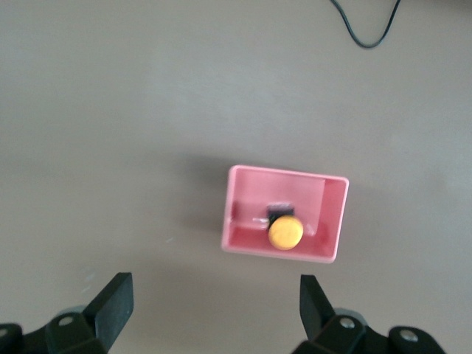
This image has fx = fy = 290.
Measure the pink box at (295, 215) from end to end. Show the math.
True size ≈ 15.0 cm
Opposite edges: (225, 207), (341, 221)
Size in the image = √((341 − 225)² + (221 − 207)²) = 117 px
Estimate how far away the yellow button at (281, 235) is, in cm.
34.6
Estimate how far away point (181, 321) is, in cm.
45.6
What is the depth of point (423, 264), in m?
0.435
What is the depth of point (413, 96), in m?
0.399
